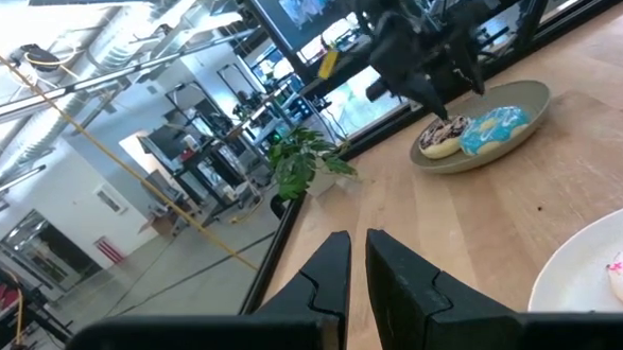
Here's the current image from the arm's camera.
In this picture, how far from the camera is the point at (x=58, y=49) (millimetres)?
~3428 millimetres

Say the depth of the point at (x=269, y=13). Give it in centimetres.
~106.8 centimetres

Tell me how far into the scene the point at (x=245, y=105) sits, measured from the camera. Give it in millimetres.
~4195 millimetres

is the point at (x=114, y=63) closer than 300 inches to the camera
Yes

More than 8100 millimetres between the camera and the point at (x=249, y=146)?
No

